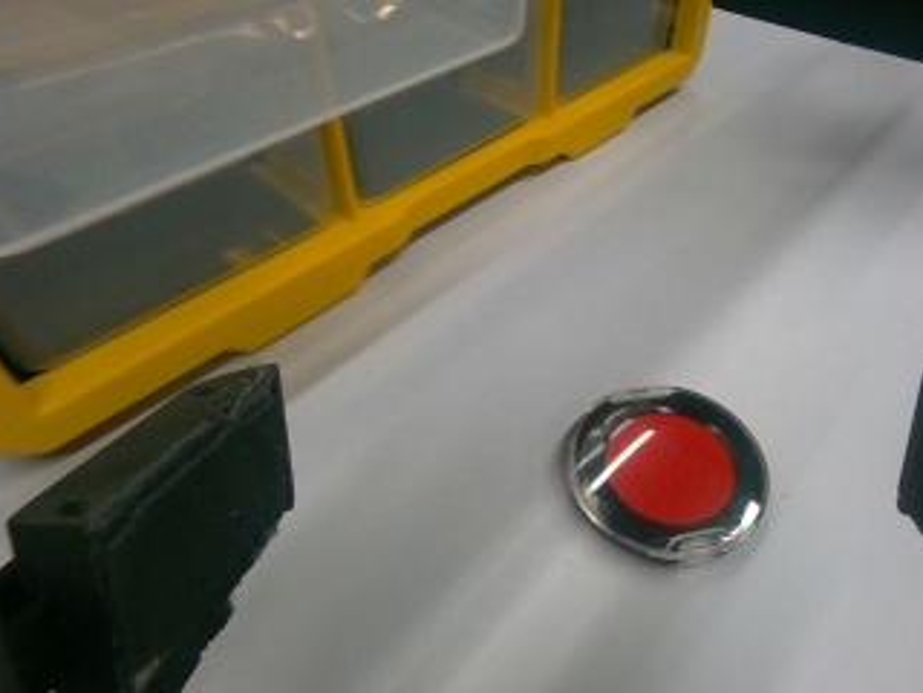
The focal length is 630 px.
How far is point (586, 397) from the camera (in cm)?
22.0
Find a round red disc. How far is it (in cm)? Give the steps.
Location: (667, 454)
Endpoints: (610, 469), (734, 469)
Apparent size = 734 - 610 = 124 px
Actual size ≈ 3.9 cm
Depth = focal length × actual size / apparent size = 630 × 3.9 / 124 = 19.8 cm
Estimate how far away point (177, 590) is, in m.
0.06
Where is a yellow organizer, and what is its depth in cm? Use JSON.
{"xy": [592, 64], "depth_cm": 32.5}
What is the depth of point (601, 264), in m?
0.27
